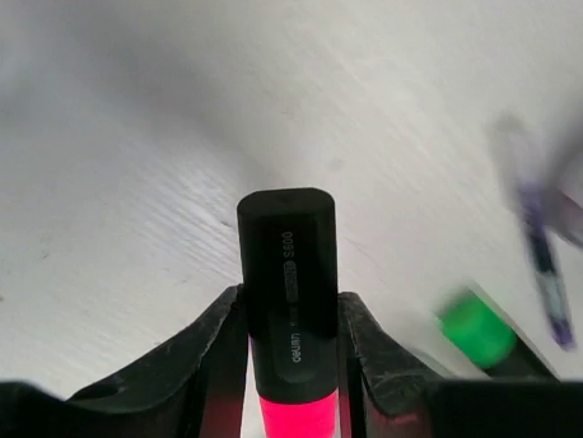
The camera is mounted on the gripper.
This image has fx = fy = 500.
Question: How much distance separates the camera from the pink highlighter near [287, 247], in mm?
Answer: 135

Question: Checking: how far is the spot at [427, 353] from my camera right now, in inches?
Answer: 11

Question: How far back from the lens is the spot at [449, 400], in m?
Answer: 0.03

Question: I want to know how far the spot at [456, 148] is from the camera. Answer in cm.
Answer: 24

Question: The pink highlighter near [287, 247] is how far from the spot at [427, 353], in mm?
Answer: 184

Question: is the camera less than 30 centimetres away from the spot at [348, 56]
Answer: Yes.

